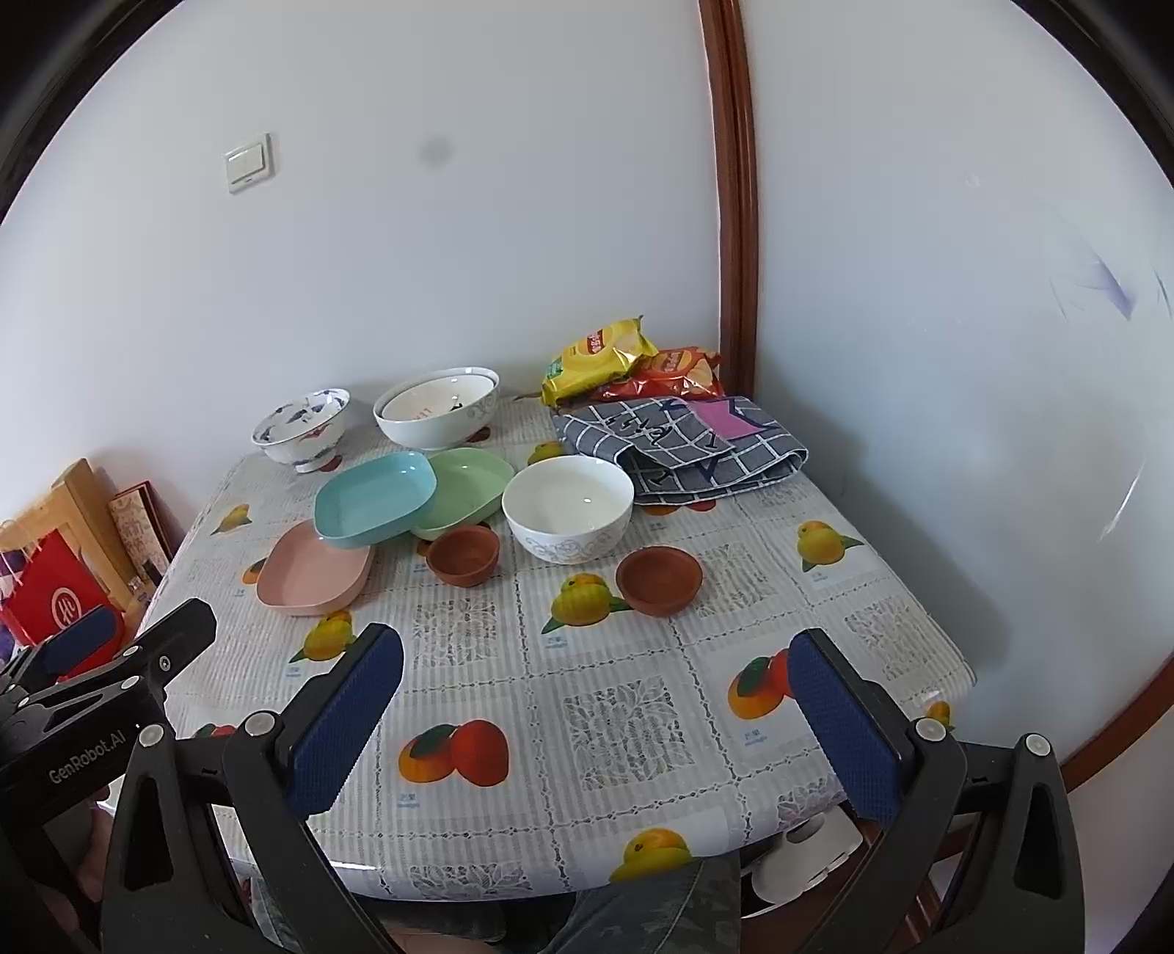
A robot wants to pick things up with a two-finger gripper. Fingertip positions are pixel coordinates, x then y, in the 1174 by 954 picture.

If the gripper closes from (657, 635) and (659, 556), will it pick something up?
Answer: Yes

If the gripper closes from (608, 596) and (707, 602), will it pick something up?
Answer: Yes

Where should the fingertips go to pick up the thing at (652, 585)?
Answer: [[610, 590], [707, 594]]

